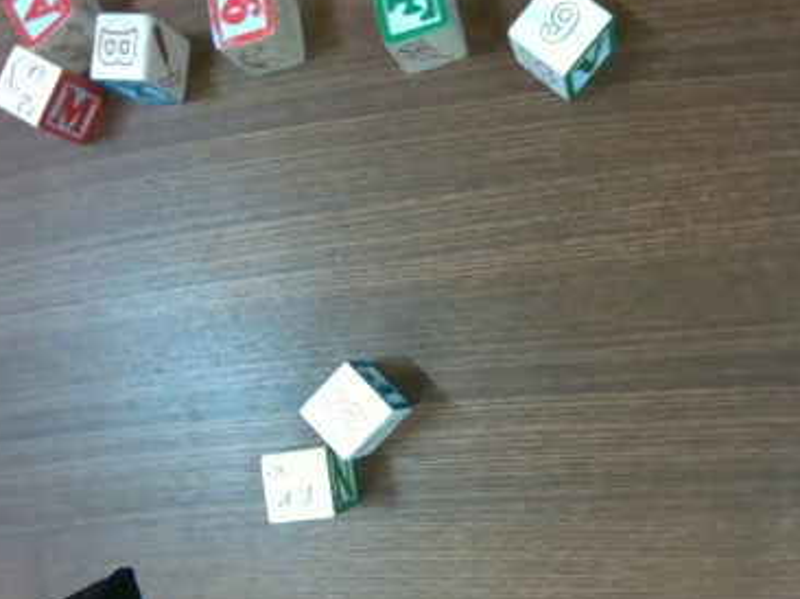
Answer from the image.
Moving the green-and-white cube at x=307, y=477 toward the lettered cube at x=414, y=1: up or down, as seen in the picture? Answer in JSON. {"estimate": "up"}
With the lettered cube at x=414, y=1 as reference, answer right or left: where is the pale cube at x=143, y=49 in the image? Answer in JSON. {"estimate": "left"}
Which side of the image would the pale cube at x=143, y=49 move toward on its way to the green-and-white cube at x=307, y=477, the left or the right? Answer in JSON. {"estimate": "right"}
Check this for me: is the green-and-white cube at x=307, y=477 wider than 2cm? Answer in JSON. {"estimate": true}
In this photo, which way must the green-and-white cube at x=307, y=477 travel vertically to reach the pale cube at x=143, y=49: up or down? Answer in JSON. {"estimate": "up"}
